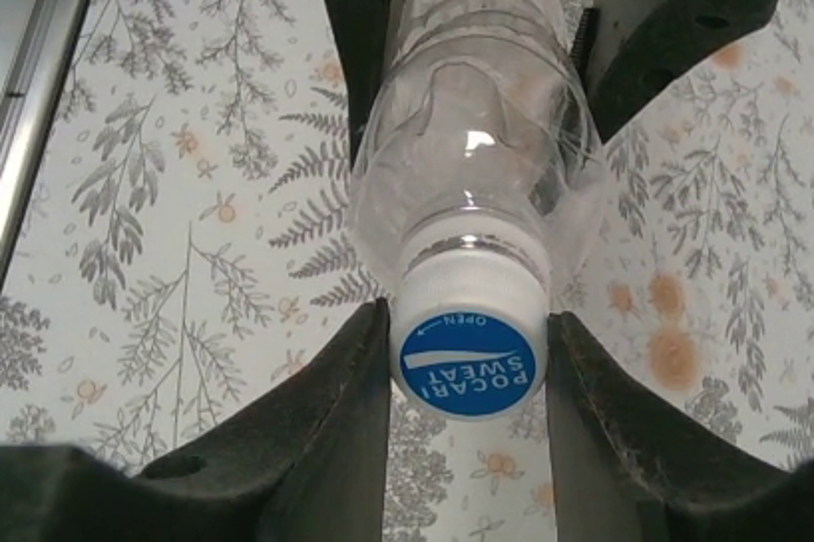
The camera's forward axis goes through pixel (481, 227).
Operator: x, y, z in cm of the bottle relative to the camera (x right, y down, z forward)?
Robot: (0.0, -1.1, 16.6)
